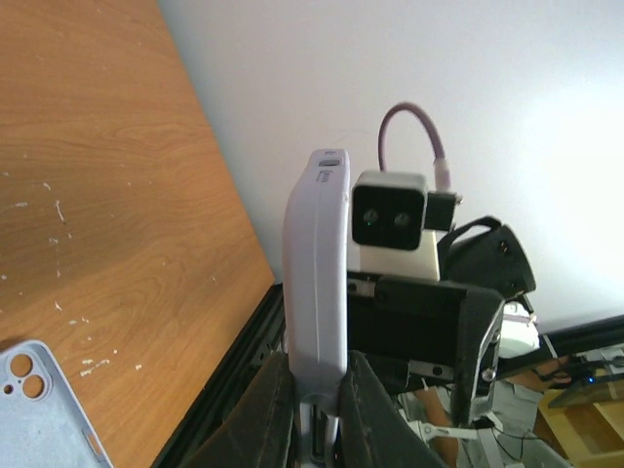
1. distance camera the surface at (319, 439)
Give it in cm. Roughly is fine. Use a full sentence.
The surface at (319, 439) has a depth from the camera of 8 centimeters.
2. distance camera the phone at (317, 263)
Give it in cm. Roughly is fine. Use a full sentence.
The phone at (317, 263) has a depth from the camera of 7 centimeters.
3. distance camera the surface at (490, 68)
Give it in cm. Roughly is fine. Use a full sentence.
The surface at (490, 68) has a depth from the camera of 67 centimeters.
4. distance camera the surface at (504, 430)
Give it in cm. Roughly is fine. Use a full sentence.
The surface at (504, 430) has a depth from the camera of 81 centimeters.
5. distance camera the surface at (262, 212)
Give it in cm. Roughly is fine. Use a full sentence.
The surface at (262, 212) has a depth from the camera of 80 centimeters.
